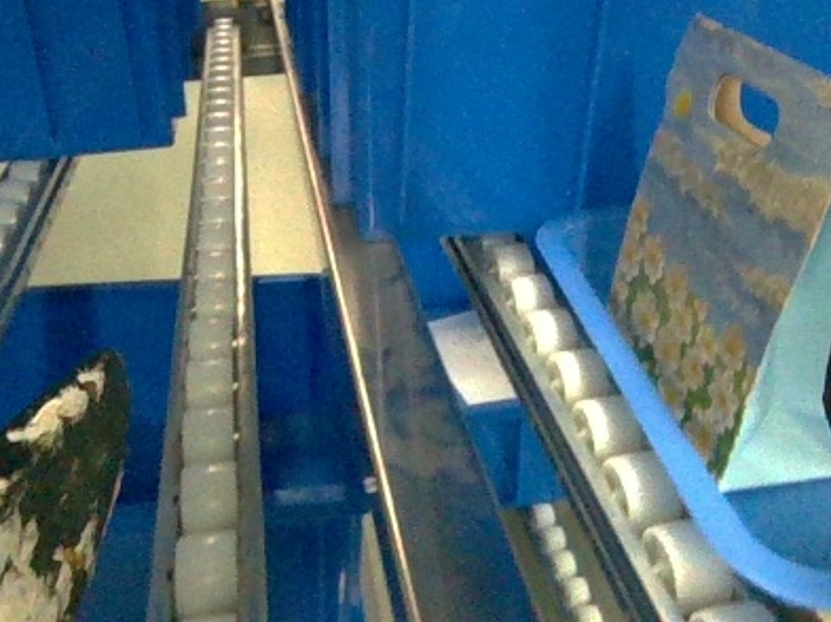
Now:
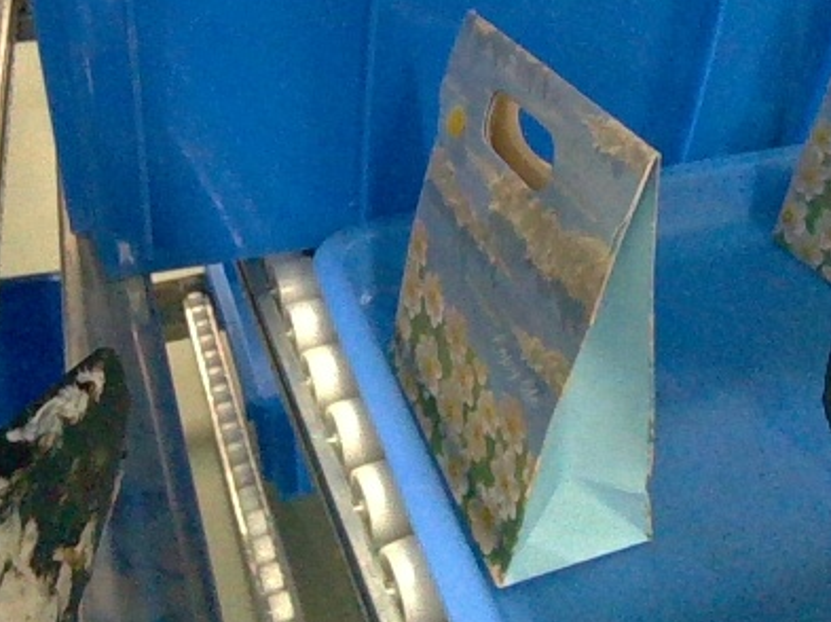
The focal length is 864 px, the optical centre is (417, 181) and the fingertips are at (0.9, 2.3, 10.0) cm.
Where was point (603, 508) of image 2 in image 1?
[808, 439]
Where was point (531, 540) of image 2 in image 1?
[745, 454]
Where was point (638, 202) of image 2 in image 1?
out of view
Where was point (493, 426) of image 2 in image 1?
[712, 354]
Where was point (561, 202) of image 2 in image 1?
[784, 152]
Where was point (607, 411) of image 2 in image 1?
[820, 336]
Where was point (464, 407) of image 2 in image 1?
[681, 346]
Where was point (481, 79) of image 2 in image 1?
[707, 66]
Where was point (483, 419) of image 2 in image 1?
[701, 351]
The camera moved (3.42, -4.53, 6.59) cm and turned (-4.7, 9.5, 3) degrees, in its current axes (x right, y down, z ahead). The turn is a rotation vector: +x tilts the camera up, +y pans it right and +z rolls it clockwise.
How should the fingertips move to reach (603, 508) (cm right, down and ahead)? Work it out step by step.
Match in image 1: (808, 439)
Lens distortion: small
With the camera's turn undone = (808, 439) rotated by (4.7, -9.5, -3) degrees = (650, 335)
Parallax in y = 335 − 508 = -173 px
Pixels from centre = 335 − 181 = 154 px
Depth = (focal length × move down − pixels from centre × move ahead) / parallax = (864 × (-4.53) − 154 × 6.59) / (-173) = (-3913.92 − 1014.86) / (-173) = -4928.78 / (-173) = 28.5 cm
Right of the camera ≈ 6.2 cm
Down from the camera ≈ 10.9 cm
Offset = (right, down, depth) − fingertips = (6.2, 10.9, 28.5) − (0.9, 2.3, 10.0) = (5.3, 8.6, 18.5) cm
Between the fingers? no
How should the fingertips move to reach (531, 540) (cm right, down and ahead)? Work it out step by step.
Match in image 1: (745, 454)
Lens distortion: small
With the camera's turn undone = (745, 454) rotated by (4.7, -9.5, -3) degrees = (595, 354)
Parallax in y = 354 − 540 = -186 px
Pixels from centre = 354 − 181 = 173 px
Depth = (focal length × move down − pixels from centre × move ahead) / parallax = (864 × (-4.53) − 173 × 6.59) / (-186) = (-3913.92 − 1140.07) / (-186) = -5053.99 / (-186) = 27.2 cm
Right of the camera = (x − centre x) × depth / focal length = (531 − 417) × 27.2 / 864 = 3.6 cm
Down from the camera = (y − centre y) × depth / focal length = (540 − 181) × 27.2 / 864 = 11.3 cm
Offset = (right, down, depth) − fingertips = (3.6, 11.3, 27.2) − (0.9, 2.3, 10.0) = (2.7, 9.0, 17.2) cm
Between the fingers? no
